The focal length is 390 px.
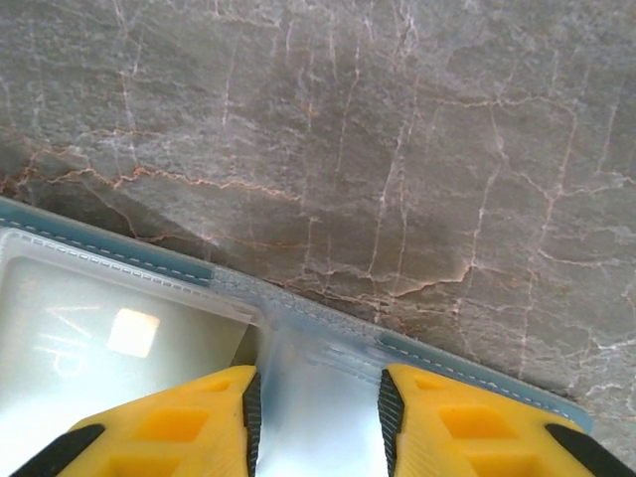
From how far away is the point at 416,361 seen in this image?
0.310ft

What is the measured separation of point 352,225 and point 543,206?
41 mm

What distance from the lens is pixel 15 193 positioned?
3.46 inches

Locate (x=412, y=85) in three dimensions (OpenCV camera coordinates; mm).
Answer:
(18, -30, 78)

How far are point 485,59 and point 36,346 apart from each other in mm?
117

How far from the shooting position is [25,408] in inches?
3.68

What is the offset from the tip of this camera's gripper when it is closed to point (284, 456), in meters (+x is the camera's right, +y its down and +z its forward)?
(-0.010, 0.020, 0.003)

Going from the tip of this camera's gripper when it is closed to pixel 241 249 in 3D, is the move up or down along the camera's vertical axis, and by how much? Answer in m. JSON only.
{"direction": "up", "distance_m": 0.032}

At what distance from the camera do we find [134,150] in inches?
3.30

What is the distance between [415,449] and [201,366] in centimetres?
5.2

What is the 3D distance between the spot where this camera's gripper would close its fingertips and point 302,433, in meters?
0.01

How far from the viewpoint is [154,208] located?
0.09 m

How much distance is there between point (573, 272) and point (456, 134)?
42mm

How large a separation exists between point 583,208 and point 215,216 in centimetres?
8.1

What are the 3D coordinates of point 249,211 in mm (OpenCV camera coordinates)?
(-16, -5, 87)

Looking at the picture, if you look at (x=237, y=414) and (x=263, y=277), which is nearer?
(x=237, y=414)

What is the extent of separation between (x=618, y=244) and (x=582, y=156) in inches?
0.89

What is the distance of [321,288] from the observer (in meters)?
0.09

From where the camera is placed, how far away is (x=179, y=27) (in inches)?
3.00

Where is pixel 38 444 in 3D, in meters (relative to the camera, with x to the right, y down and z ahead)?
(-0.071, 0.052, 0.097)

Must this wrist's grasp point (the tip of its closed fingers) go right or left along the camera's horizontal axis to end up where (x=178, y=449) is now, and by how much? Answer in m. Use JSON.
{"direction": "left", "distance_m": 0.022}

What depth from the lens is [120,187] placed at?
0.09 m

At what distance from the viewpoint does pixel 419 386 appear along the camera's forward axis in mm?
79
